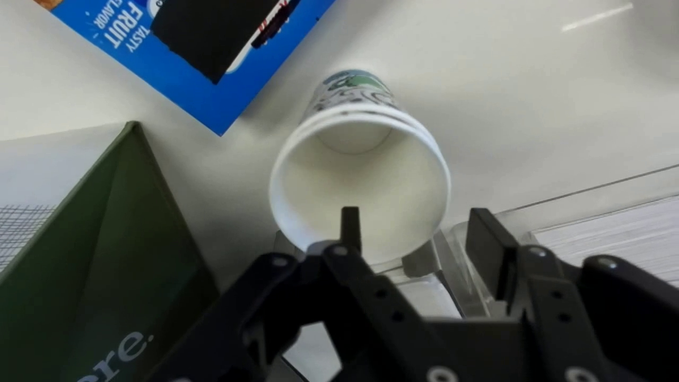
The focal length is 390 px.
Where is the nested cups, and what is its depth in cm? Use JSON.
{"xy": [360, 175], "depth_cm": 27.1}
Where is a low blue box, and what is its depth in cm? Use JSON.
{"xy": [158, 68], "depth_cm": 23.8}
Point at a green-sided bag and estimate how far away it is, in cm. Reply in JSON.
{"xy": [116, 255], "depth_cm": 29.4}
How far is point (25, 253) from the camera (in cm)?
20.1
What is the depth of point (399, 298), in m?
0.095
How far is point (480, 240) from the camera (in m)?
0.153
